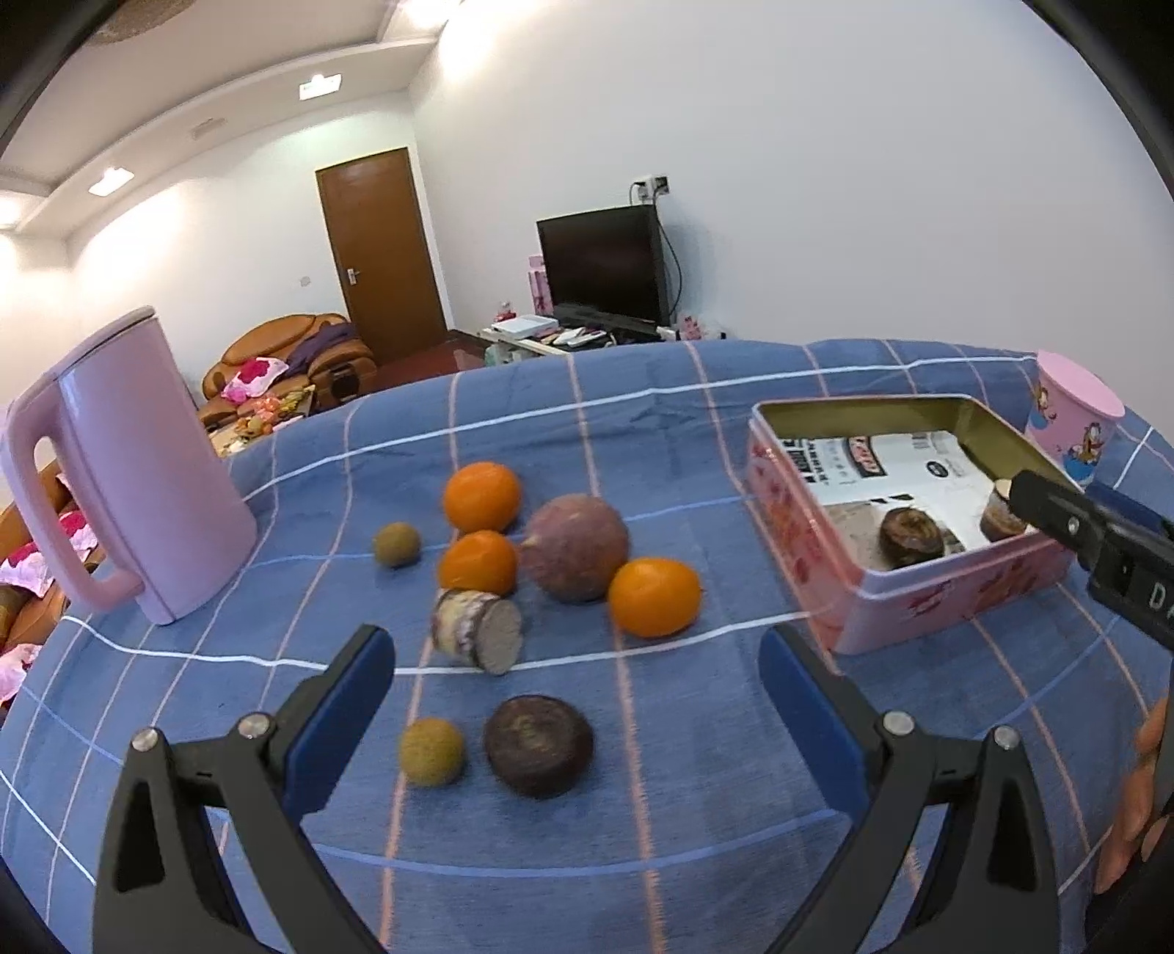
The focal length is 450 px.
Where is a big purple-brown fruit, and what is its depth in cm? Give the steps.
Pixel: (574, 538)
Edges: (544, 593), (604, 500)
Size in pixels = √((604 - 544)² + (593 - 500)²) = 111 px
True size ≈ 4.9 cm
Depth = focal length × true size / size in pixels = 450 × 4.9 / 111 = 19.9 cm
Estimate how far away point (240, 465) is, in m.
0.34
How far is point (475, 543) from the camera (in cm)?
21.6
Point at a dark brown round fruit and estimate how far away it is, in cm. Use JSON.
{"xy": [539, 745], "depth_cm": 13.3}
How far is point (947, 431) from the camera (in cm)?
25.7
